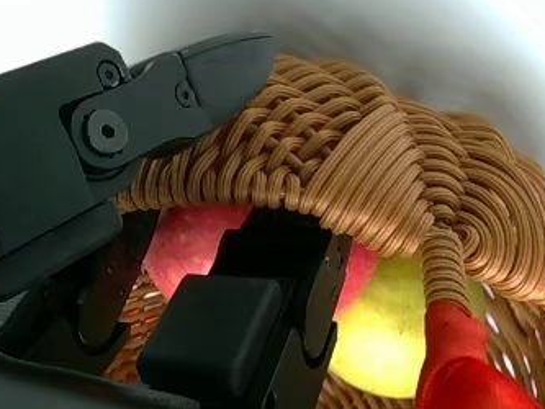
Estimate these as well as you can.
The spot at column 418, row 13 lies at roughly 20.5 cm from the camera.
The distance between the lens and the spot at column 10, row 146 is 8.3 cm.
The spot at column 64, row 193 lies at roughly 8.8 cm from the camera.
